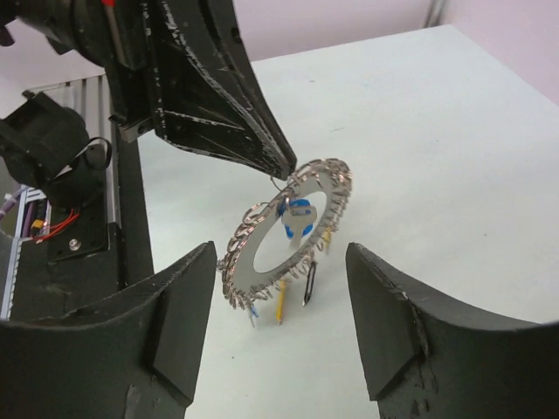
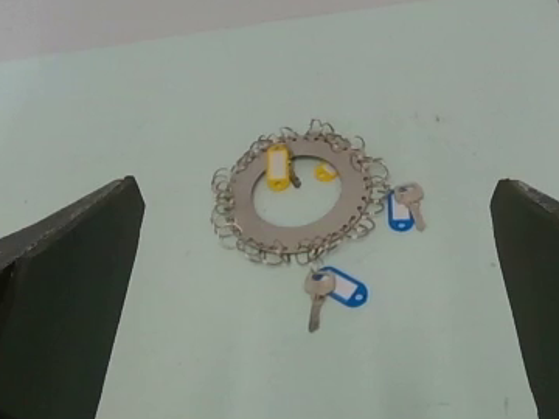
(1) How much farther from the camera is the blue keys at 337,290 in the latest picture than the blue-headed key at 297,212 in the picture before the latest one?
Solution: 249 millimeters.
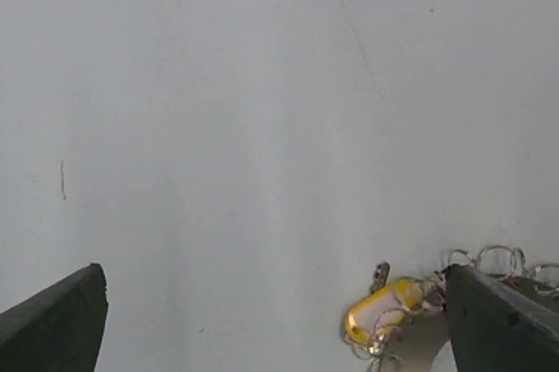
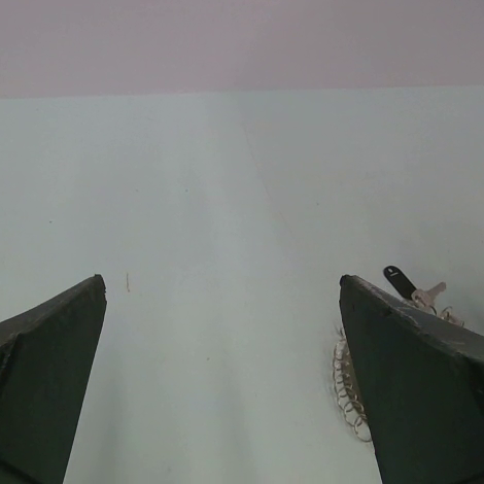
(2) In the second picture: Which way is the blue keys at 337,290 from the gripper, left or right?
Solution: Right.
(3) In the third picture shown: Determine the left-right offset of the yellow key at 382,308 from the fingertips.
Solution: Right 61 millimeters.
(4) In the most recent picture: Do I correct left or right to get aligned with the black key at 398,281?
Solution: Right.
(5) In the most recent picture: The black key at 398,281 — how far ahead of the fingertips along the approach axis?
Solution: 176 millimeters.
